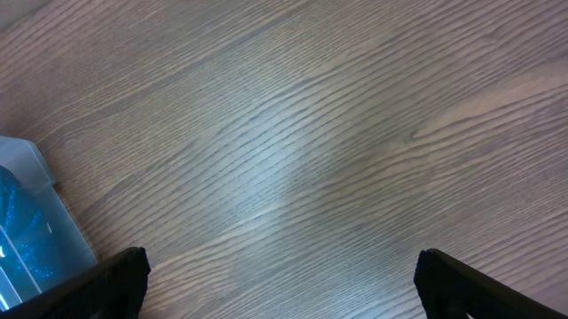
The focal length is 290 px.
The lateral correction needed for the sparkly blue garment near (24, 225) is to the left.
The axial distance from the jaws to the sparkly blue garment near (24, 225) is 18.3 centimeters.
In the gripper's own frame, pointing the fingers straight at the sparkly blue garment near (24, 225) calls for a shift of 28.7 centimeters to the left and 12.8 centimeters down.
